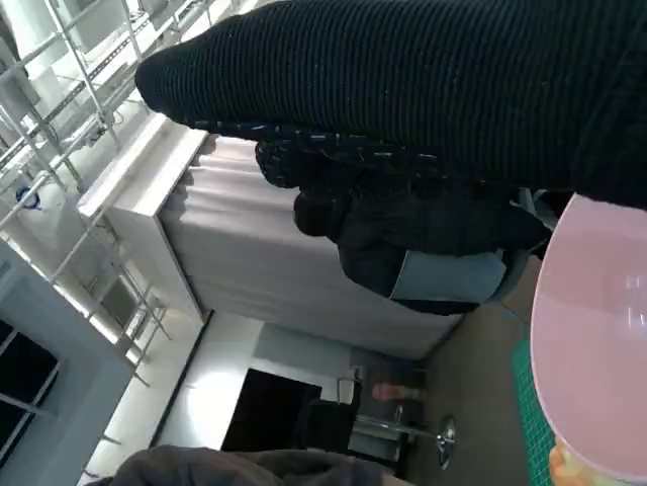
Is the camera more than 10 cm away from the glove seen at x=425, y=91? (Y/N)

N

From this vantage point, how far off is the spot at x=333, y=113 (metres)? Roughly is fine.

0.07 m

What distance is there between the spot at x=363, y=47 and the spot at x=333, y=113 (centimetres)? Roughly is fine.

1 cm

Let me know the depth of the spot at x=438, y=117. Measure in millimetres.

62 mm

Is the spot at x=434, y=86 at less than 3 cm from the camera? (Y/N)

N

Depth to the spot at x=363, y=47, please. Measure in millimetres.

63 mm

